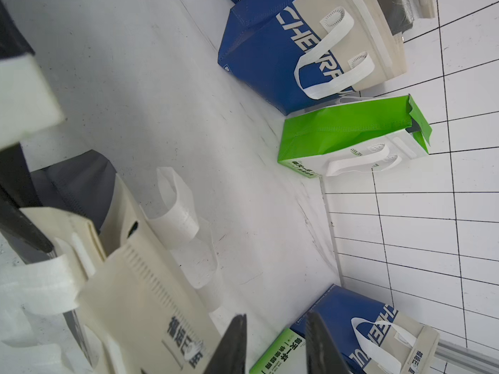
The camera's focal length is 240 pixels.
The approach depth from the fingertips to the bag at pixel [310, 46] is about 35.2 cm.
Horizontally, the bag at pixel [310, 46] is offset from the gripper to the right.
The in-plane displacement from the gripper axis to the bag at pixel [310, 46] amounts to 4.9 cm to the right and 11.1 cm up.
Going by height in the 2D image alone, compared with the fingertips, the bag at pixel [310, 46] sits higher.
